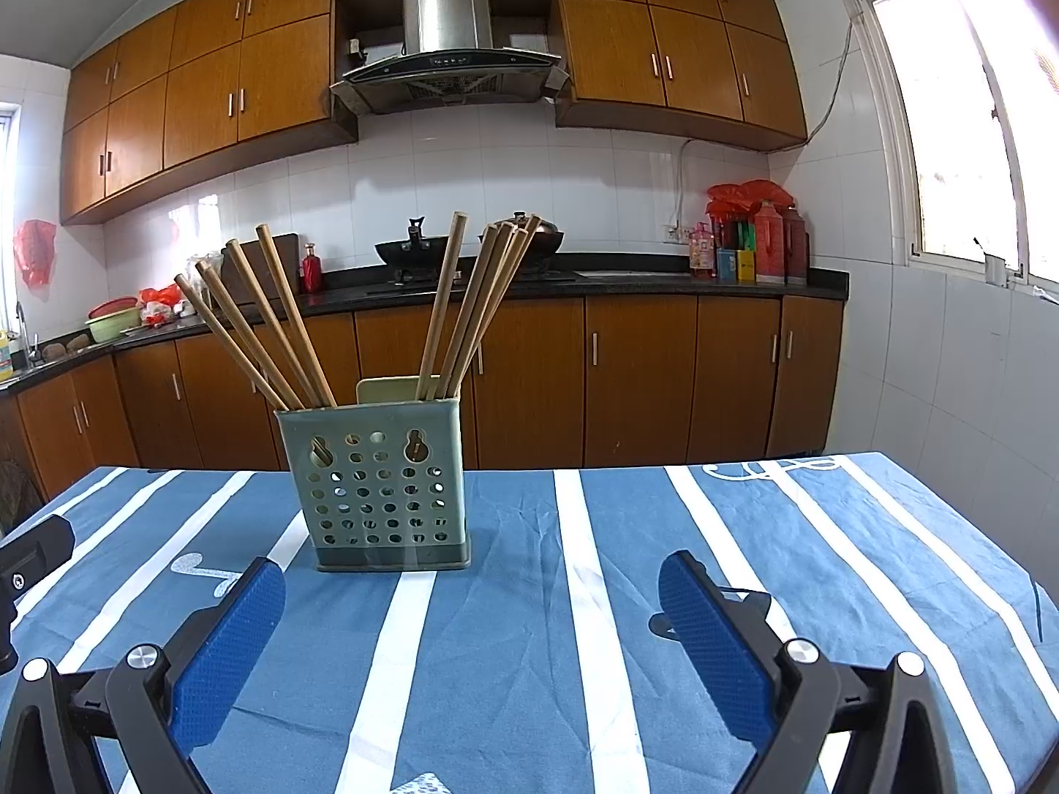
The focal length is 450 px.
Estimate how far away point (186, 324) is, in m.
1.507
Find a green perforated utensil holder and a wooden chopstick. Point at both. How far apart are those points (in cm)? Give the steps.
Green perforated utensil holder: at (374, 466), depth ≈ 31.3 cm
Wooden chopstick: at (427, 361), depth ≈ 27.7 cm
Gap across the image ≈ 8.0 cm
Depth gap = 31.3 - 27.7 = 3.6 cm
Straight-line distance = √(gap across the image² + depth gap²) = √(8.0² + 3.6²) = 8.8 cm
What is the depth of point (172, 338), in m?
1.419
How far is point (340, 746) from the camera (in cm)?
19.4
